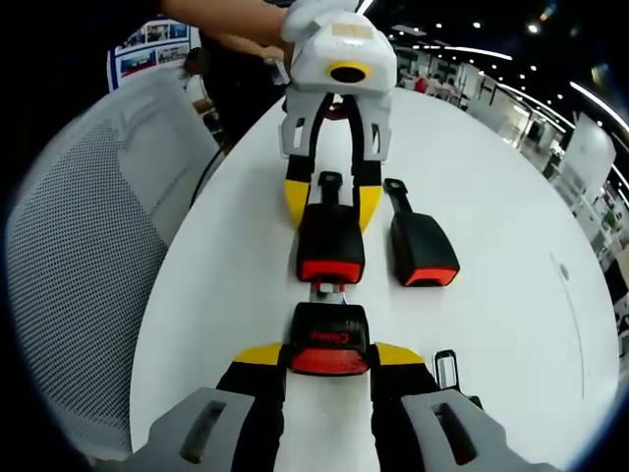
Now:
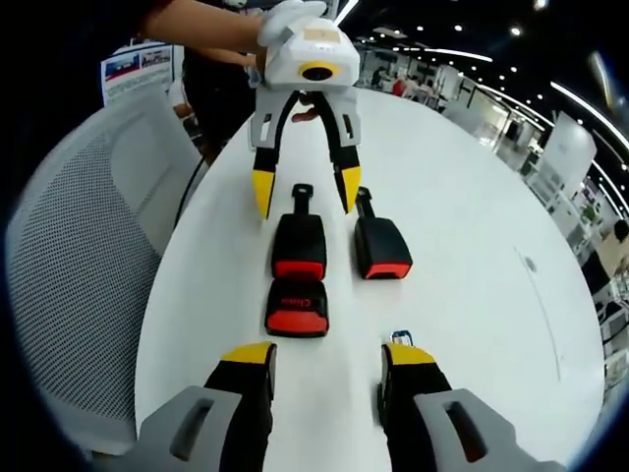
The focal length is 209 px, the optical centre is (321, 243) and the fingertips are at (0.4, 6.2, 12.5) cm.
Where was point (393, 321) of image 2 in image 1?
[436, 337]
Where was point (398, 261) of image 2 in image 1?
[444, 265]
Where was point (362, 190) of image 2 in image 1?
[395, 183]
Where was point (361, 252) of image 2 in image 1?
[401, 253]
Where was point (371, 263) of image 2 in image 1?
[414, 267]
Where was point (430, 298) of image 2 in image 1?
[474, 309]
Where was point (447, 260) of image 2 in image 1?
[488, 265]
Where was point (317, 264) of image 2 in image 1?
[353, 265]
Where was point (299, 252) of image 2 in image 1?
[331, 250]
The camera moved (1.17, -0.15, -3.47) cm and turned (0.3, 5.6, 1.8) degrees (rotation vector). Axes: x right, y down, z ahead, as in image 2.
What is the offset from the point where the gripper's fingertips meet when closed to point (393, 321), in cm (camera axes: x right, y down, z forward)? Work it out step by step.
In image 1: (436, 337)
Lens distortion: too large to triangulate
Depth ~ 18.6 cm
Right of the camera ~ 7.0 cm
Down from the camera ~ 7.6 cm
From the fingertips = (right, down, depth) - fingertips = (7.0, 7.6, 18.6) - (0.4, 6.2, 12.5) = (6.6, 1.4, 6.1) cm
Would the fingertips close on that exact spot? no
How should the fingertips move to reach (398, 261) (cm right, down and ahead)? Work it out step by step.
In image 1: (444, 265)
Lens distortion: too large to triangulate
Depth ~ 19.4 cm
Right of the camera ~ 7.5 cm
Down from the camera ~ 1.7 cm
From the fingertips = (right, down, depth) - fingertips = (7.5, 1.7, 19.4) - (0.4, 6.2, 12.5) = (7.1, -4.5, 6.9) cm
Would the fingertips close on that exact spot? no
